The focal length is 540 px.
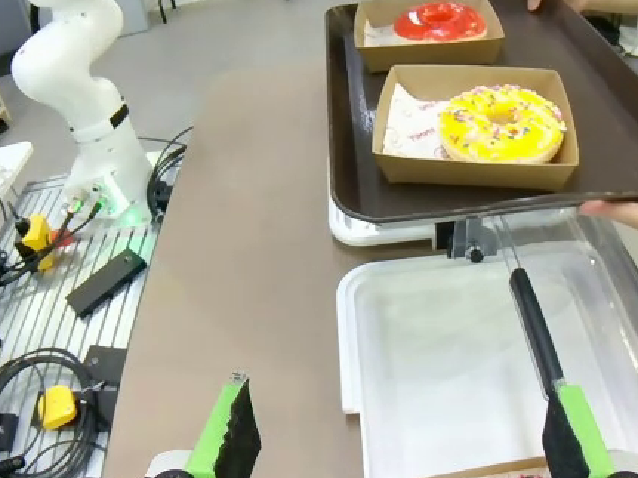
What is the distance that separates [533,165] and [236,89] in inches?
29.45

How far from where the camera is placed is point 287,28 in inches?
132.43

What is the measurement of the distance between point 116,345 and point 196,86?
2.418 m

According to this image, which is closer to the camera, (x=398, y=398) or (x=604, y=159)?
(x=604, y=159)

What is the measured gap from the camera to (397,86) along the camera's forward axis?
0.494 meters

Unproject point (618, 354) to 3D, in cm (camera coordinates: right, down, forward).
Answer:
(29.8, 11.7, 47.3)

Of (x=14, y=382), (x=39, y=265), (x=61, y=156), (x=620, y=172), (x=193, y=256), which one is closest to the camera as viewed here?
(x=620, y=172)

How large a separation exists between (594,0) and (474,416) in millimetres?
527

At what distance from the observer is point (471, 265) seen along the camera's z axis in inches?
22.81

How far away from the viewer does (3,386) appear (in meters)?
0.748

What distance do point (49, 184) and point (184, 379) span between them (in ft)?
2.672

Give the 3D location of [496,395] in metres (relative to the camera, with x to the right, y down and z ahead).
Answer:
(0.168, 0.151, 0.479)

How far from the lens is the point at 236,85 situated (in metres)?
1.023

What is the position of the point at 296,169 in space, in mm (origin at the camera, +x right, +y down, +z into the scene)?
(-33, -102, 786)

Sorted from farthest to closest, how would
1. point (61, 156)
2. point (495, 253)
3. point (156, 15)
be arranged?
1. point (156, 15)
2. point (61, 156)
3. point (495, 253)

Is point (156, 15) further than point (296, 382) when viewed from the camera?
Yes

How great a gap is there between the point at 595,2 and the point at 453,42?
9.82 inches

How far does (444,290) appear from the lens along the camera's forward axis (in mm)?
580

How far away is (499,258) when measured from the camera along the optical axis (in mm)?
580

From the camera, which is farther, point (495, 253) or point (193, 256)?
point (193, 256)

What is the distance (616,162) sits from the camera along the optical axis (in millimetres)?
407

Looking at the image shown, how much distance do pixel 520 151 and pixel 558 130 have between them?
1.64 inches

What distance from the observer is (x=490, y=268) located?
0.580m
